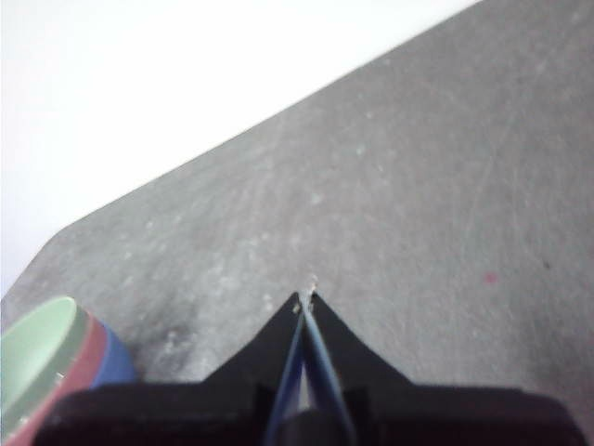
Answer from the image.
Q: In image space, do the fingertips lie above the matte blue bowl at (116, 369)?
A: yes
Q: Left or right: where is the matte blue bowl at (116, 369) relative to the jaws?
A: left
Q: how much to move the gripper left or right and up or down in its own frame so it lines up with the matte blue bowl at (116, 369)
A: left: 0.17 m, then down: 0.19 m
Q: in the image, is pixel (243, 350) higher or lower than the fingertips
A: lower
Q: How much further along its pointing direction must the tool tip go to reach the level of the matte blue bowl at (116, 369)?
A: 0.19 m
